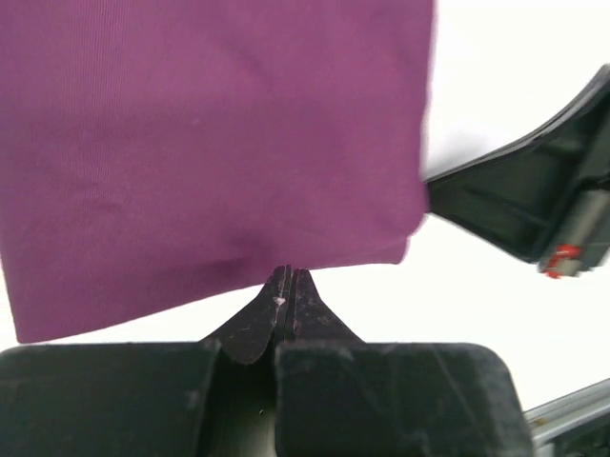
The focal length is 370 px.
Q: Between the spot at pixel (485, 77) and the spot at pixel (396, 43), what's closest to the camera?
A: The spot at pixel (396, 43) is nearer.
Q: Is the spot at pixel (305, 249) or the spot at pixel (171, 248) the nearer one?
A: The closer one is the spot at pixel (171, 248).
Q: How much is the distance from the spot at pixel (457, 153) to the spot at pixel (305, 249) in inches?
A: Close to 5.2 inches.
Q: Camera distance of the spot at pixel (457, 153) in inches?
A: About 9.9 inches from the camera.
Q: Work out how far the spot at pixel (122, 237) is from the camera's viewpoint. Use inches.
A: 6.3 inches.
